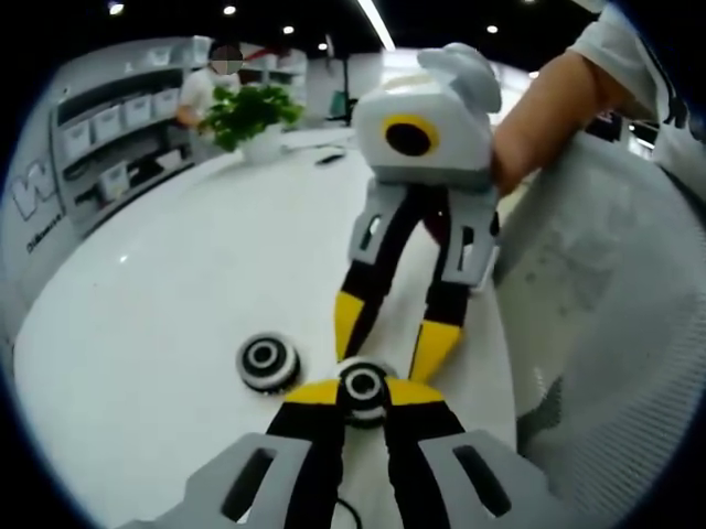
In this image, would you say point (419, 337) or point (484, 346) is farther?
point (484, 346)

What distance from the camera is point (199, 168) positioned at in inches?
33.33

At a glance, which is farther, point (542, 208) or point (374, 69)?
point (374, 69)

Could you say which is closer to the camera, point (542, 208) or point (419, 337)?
point (419, 337)

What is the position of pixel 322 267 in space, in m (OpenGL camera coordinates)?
(-0.036, 0.003, -0.230)

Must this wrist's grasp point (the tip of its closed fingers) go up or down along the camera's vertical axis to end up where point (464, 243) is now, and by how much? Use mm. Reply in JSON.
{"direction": "up", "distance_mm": 74}

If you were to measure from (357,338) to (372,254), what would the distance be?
54mm

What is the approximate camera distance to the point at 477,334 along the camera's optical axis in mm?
163

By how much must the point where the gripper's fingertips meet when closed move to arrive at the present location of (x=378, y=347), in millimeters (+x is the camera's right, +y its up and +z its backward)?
(10, 4, -43)

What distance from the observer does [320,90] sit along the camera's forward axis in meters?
3.386

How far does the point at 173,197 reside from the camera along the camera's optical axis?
1.659 feet

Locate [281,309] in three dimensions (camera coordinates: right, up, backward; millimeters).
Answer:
(-65, -32, -188)

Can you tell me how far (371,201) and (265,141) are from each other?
679 millimetres

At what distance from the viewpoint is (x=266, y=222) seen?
1.038ft

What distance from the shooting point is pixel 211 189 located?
0.502m

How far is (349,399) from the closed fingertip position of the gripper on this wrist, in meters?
0.016

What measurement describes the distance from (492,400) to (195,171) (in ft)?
3.858

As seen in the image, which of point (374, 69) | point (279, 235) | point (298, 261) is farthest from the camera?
point (374, 69)

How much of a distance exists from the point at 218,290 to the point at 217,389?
0.109m

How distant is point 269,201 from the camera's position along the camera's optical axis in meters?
0.381

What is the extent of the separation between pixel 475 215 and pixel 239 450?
14.8 centimetres

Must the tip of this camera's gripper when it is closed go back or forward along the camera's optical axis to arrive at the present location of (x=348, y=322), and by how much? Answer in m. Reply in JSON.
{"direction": "forward", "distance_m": 0.025}

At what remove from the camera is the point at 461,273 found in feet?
0.382

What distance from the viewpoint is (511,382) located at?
0.127 m

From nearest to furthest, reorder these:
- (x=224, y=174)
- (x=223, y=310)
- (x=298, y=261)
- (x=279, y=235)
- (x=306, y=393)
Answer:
(x=306, y=393) < (x=223, y=310) < (x=298, y=261) < (x=279, y=235) < (x=224, y=174)

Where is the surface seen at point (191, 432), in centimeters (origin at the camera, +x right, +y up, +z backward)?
(-11.1, -10.7, -9.7)

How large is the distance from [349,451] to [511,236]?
10.26 inches
